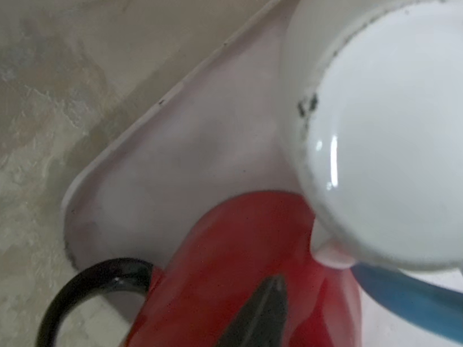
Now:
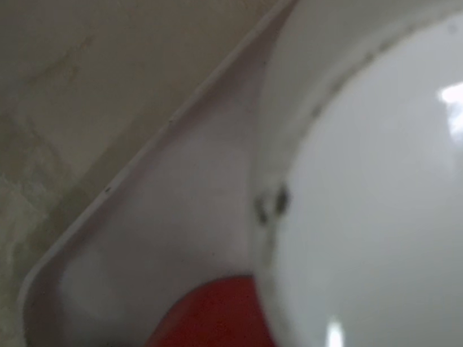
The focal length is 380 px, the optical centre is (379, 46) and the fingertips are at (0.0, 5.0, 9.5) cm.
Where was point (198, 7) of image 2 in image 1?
out of view
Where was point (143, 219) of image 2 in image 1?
[181, 137]
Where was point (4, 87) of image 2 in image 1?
[58, 11]
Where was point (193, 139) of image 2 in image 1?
[237, 64]
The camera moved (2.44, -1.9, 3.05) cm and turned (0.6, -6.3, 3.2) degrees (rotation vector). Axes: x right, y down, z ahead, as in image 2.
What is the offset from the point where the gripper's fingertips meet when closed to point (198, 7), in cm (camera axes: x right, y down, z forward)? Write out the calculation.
Same point in image 1: out of view, so can't triangulate
Depth: about 13.2 cm
Right of the camera = (x - centre x) * depth / focal length = (198 - 379) * 13.2 / 380 = -6.3 cm
Down from the camera = (y - centre y) * depth / focal length = (7 - 46) * 13.2 / 380 = -1.4 cm
Offset = (right, down, depth) - fingertips = (-6.3, -1.4, 13.2) - (0.0, 5.0, 9.5) = (-6.3, -6.4, 3.7) cm
Between the fingers? no
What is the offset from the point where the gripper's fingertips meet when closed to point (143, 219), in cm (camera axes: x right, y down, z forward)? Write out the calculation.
Same point in image 1: (181, 137)
Lens distortion: small
With the camera's turn undone = (181, 137) rotated by (-0.6, 6.3, -3.2) degrees = (236, 146)
Parallax in x = 236 - 143 = 93 px
Pixels from centre = 236 - 379 = -143 px
Depth = (focal length * move right - pixels from centre * move ahead) / parallax = (380 * 2.44 - (-143) * 3.05) / 93 = (927.2 - (-436.15)) / 93 = 1363.35 / 93 = 14.7 cm
Right of the camera: about -9.2 cm
Down from the camera: about 6.3 cm
Offset = (right, down, depth) - fingertips = (-9.2, 6.3, 14.7) - (0.0, 5.0, 9.5) = (-9.2, 1.3, 5.2) cm
Between the fingers? no
